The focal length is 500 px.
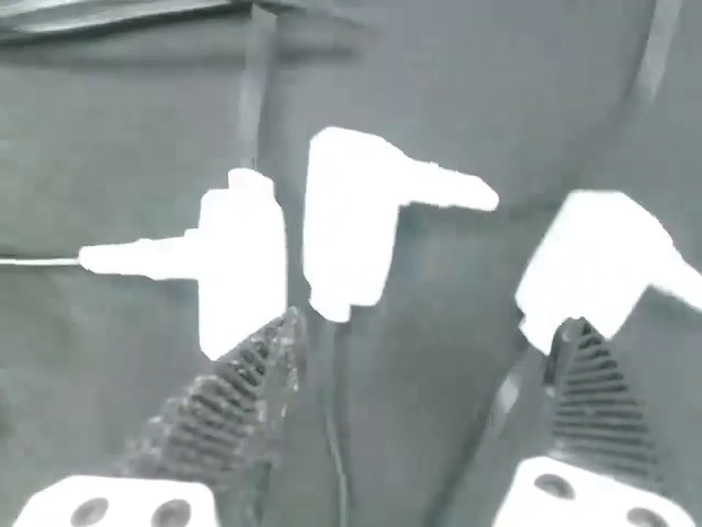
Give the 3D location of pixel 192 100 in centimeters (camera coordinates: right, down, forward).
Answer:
(-5.0, -5.1, 16.5)

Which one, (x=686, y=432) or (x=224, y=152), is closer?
(x=224, y=152)

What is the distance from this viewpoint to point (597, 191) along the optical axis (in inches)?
7.59

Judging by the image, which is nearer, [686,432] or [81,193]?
[81,193]

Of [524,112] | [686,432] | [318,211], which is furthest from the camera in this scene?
[686,432]

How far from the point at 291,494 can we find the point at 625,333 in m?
0.146

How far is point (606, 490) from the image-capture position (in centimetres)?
7.1

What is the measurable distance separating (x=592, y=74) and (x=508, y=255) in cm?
7.5

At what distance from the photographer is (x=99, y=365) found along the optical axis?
168 millimetres

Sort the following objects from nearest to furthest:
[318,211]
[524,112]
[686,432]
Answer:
[318,211] → [524,112] → [686,432]

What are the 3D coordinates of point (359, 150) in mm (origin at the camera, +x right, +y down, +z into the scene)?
(4, -32, 152)

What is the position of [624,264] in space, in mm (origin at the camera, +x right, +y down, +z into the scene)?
(94, 3, 168)

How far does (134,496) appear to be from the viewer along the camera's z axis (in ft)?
0.234

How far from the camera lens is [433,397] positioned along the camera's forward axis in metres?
0.191

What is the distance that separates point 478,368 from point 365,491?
0.063 meters

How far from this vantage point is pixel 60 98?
15.8 centimetres

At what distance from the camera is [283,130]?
171 mm

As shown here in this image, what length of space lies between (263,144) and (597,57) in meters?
0.130

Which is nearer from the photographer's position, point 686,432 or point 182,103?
point 182,103

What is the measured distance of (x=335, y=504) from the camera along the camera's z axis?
0.615 feet

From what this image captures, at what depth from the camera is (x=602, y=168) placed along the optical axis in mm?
193

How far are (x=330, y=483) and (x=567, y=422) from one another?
0.122m

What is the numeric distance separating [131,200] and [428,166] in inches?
3.94
